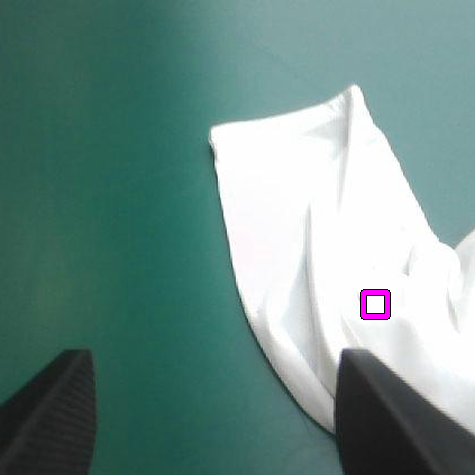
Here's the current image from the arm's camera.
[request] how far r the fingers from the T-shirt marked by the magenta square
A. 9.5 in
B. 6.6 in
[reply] A. 9.5 in
